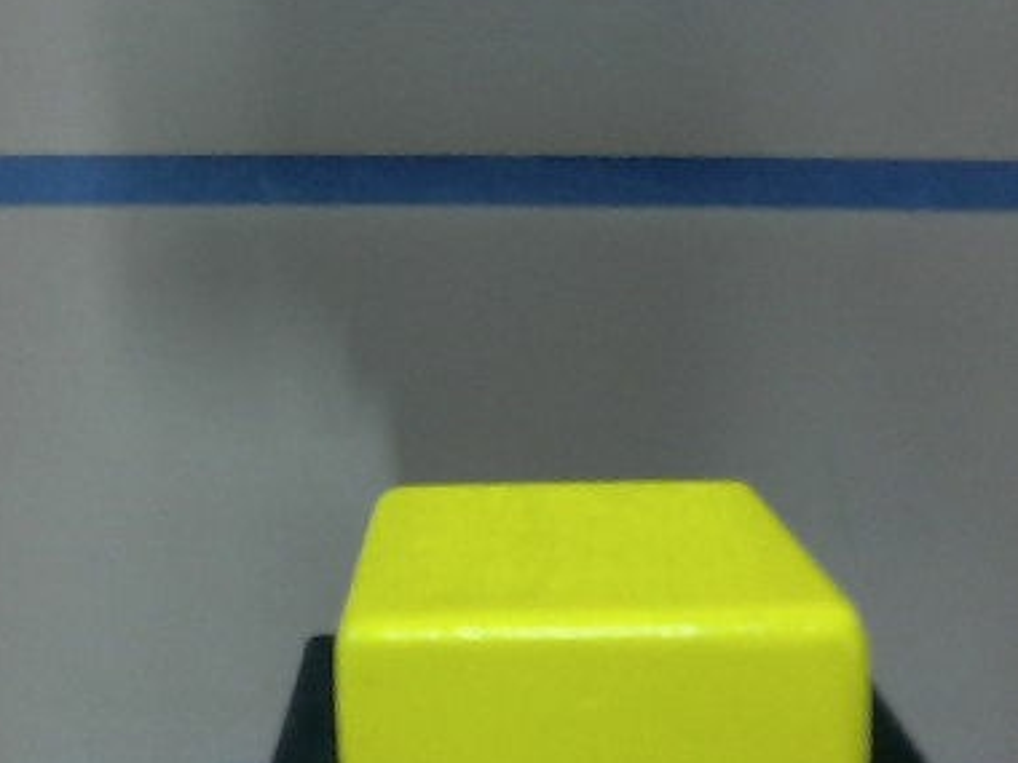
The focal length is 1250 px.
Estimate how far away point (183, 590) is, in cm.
25.9
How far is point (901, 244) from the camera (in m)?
0.25
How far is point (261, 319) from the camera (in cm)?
25.1
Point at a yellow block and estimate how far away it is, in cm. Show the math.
Location: (604, 681)
Edge pixels: (338, 714), (869, 714)
Span in pixels = 869 - 338 = 531 px
Actual span ~ 5.1 cm
Depth = focal length * actual span / span in pixels = 1250 * 5.1 / 531 = 12.0 cm
